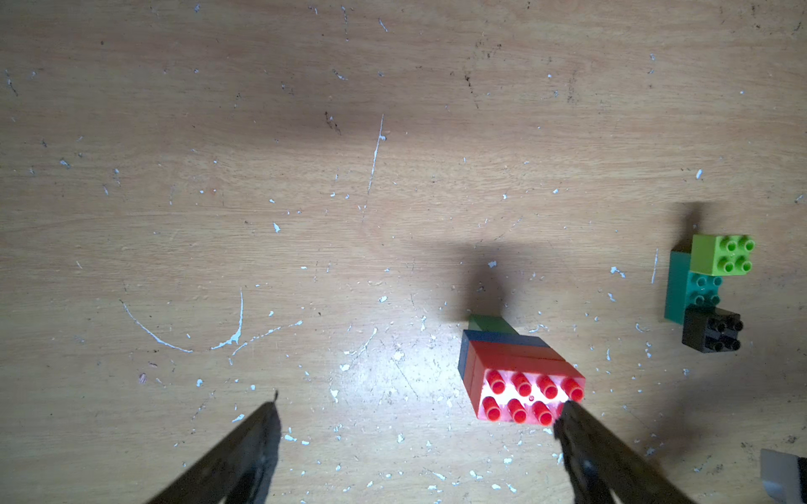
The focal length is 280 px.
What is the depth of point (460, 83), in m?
0.233
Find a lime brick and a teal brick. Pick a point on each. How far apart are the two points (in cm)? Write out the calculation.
Lime brick: at (721, 254), depth ≈ 23.0 cm
Teal brick: at (693, 289), depth ≈ 25.4 cm
Difference across the image ≈ 2.9 cm
Depth difference = 25.4 − 23.0 = 2.4 cm
Total distance = √(difference across the image² + depth difference²) = √(2.9² + 2.4²) = 3.8 cm
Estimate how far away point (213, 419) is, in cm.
25.9
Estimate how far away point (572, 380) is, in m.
0.169
